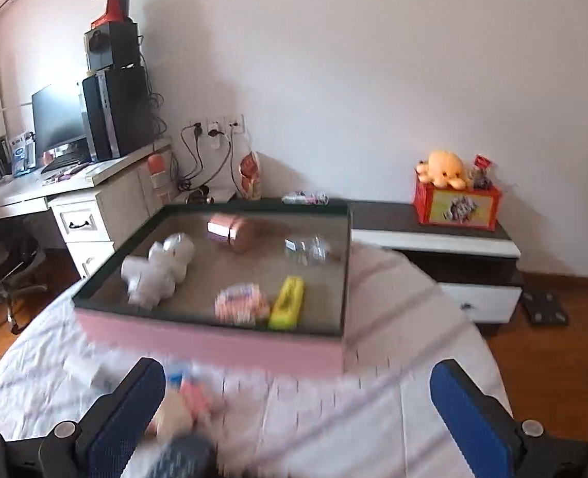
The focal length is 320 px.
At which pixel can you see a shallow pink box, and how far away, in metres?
[209,340], 0.245 metres

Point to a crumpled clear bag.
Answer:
[312, 250]

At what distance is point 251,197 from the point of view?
1.322 m

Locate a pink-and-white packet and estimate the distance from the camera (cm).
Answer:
(242, 303), 29.6 cm

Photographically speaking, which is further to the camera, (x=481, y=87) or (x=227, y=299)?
(x=481, y=87)

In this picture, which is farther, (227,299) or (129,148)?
(129,148)

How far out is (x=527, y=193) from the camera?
1.167 m

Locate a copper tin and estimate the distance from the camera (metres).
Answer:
[232, 229], 0.404 metres

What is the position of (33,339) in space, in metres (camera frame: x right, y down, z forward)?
(-0.327, 0.114, 0.283)

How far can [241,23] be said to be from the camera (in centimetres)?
107.4

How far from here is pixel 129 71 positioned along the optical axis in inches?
41.25

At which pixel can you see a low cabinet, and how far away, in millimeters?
(446, 234), 1068 millimeters

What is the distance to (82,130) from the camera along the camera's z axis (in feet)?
3.995

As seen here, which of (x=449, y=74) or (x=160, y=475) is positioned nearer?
(x=160, y=475)

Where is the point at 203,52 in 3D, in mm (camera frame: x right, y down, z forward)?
(-381, -806, 1153)

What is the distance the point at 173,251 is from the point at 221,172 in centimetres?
109.6

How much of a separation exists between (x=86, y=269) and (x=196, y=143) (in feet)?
2.381

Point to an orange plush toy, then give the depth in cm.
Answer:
(446, 167), 103.0 cm

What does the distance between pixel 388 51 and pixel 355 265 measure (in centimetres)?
105.4

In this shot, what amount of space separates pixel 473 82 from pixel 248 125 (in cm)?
95.5

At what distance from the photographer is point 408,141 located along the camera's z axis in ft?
3.934

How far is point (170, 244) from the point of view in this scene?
0.365 metres

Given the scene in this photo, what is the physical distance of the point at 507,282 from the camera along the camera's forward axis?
99.6cm
